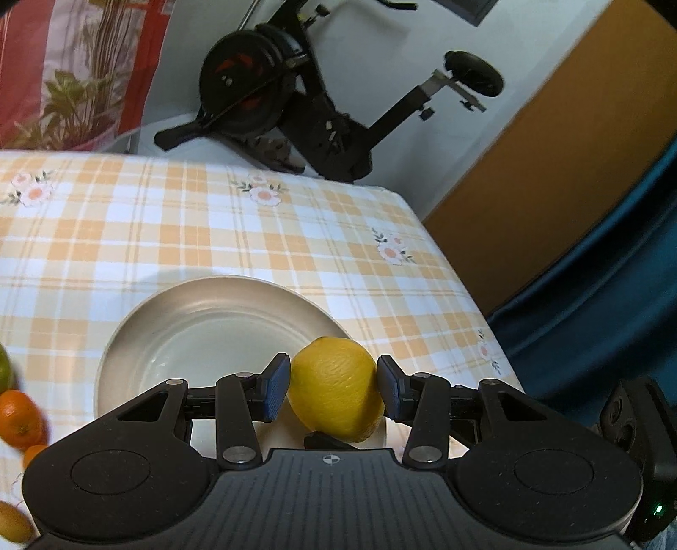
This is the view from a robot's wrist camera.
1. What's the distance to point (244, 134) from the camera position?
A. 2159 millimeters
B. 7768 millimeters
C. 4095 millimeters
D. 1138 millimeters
D
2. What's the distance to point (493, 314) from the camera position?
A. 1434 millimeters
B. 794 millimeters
B
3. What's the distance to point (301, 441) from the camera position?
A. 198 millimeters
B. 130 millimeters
A
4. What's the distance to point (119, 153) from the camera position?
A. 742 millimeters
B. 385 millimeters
A
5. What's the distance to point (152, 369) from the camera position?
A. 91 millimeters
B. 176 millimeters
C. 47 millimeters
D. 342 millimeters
B
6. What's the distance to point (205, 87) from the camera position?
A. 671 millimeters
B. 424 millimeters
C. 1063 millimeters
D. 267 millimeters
C
